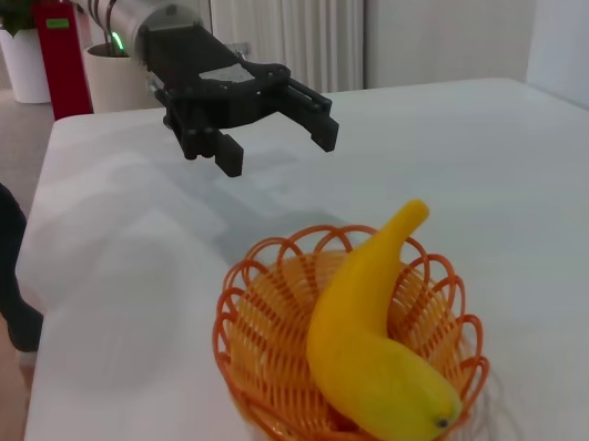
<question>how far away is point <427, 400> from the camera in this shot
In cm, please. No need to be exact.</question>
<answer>about 22 centimeters</answer>
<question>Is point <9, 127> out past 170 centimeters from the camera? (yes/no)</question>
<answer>yes</answer>
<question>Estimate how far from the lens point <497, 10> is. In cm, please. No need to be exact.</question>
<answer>about 110 centimeters</answer>
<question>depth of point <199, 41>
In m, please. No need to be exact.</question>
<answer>about 0.48 meters</answer>
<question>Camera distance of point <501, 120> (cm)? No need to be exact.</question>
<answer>about 74 centimeters</answer>
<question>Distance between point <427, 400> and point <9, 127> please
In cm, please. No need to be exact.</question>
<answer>about 325 centimeters</answer>
